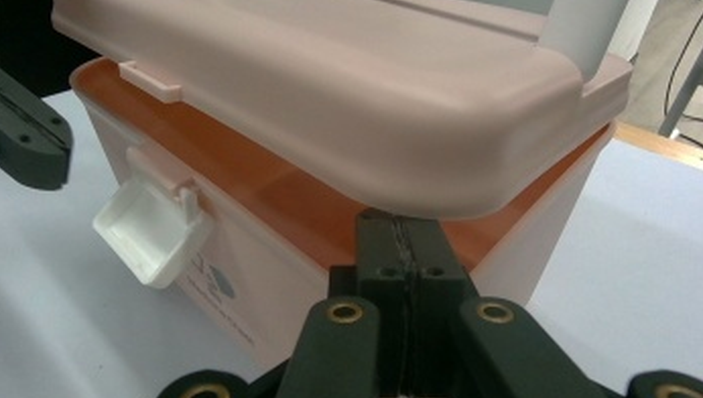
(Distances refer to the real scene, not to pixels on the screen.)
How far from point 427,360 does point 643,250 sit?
29.4 cm

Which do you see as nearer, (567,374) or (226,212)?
(567,374)

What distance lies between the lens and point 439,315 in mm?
76

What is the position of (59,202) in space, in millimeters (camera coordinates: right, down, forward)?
(-223, 2, 338)

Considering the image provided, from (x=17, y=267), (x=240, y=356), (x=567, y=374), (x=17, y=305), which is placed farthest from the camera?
(x=17, y=267)

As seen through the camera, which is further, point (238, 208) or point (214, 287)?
point (214, 287)

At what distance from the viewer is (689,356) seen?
0.782 ft

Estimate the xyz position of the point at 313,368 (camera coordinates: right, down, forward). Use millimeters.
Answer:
(-5, 23, 58)

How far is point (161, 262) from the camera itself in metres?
0.151

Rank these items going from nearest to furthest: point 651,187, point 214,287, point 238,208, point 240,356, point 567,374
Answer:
point 567,374
point 238,208
point 214,287
point 240,356
point 651,187

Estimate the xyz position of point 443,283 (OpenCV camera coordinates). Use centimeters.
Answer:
(1.6, 1.5, 7.6)

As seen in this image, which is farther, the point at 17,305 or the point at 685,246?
the point at 685,246

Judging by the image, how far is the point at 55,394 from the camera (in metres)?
0.220

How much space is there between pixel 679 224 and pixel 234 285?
324 millimetres

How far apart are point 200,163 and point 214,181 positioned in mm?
13

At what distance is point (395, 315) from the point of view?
0.077 metres

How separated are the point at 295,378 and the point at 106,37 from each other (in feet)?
0.519

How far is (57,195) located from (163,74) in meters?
0.273

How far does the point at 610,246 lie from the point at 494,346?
0.959 ft

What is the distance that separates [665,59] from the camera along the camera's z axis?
217.0 centimetres

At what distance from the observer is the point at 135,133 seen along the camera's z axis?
0.174 meters

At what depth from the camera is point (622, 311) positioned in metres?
0.261

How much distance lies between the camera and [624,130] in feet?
1.532
